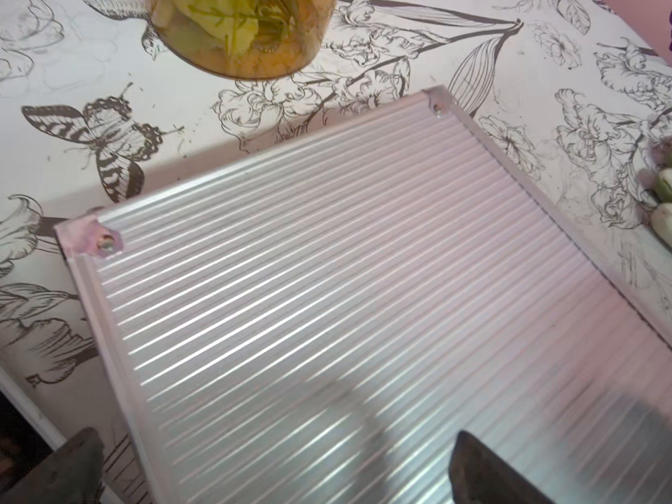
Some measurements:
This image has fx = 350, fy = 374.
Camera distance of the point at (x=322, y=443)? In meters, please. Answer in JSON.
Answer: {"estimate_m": 0.112}
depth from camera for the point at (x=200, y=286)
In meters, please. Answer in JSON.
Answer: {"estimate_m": 0.118}
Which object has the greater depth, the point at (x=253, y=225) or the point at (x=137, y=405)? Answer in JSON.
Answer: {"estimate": "point at (x=253, y=225)"}
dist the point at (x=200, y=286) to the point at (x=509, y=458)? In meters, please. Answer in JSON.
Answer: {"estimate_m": 0.121}
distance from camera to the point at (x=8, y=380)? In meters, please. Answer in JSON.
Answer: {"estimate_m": 0.110}
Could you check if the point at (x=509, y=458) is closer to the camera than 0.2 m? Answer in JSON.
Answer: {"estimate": true}
